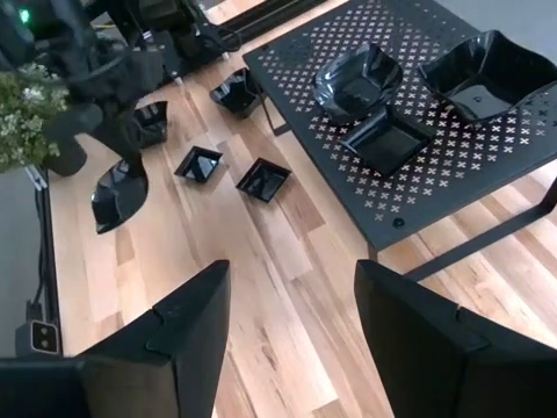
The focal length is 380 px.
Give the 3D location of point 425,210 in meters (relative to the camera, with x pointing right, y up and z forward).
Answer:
(0.123, -0.001, 0.322)

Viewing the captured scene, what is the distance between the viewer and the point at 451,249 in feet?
1.49

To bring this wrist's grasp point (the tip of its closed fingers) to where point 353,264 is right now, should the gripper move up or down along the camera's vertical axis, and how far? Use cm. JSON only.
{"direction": "down", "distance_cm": 5.0}

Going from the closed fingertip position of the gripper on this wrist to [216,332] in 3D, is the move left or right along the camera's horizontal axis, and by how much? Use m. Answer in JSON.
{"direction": "left", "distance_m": 0.020}

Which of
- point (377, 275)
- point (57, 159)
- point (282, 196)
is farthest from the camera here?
point (57, 159)

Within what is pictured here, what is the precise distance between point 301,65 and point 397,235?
0.25m

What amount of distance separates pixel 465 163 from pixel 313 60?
218 mm

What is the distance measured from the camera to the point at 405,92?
0.39 metres

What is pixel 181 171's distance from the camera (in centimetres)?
60.8

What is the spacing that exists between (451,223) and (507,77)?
18.1 centimetres

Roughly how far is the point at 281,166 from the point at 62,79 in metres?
0.30

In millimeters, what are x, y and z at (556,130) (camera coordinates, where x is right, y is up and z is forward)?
(239, 68, 332)

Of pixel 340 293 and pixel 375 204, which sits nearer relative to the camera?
pixel 375 204

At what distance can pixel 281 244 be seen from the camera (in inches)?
20.09

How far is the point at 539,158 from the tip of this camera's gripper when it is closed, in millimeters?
308

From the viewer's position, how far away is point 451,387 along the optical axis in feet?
0.21

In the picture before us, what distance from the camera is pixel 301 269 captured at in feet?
1.59

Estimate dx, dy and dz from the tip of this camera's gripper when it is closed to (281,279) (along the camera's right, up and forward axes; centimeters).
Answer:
(-0.3, -7.2, 37.5)

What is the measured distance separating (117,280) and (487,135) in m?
0.50

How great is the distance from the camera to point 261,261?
1.653 feet

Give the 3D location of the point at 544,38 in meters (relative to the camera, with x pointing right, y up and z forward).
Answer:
(1.159, 0.742, 1.676)

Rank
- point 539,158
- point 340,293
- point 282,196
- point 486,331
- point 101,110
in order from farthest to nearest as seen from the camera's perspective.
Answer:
point 282,196
point 340,293
point 101,110
point 539,158
point 486,331

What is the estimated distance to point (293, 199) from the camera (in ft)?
1.78

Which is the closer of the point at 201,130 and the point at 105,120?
the point at 105,120

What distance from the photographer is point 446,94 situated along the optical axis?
366 mm

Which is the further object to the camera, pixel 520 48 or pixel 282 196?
pixel 282 196

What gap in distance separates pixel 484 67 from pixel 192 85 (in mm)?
528
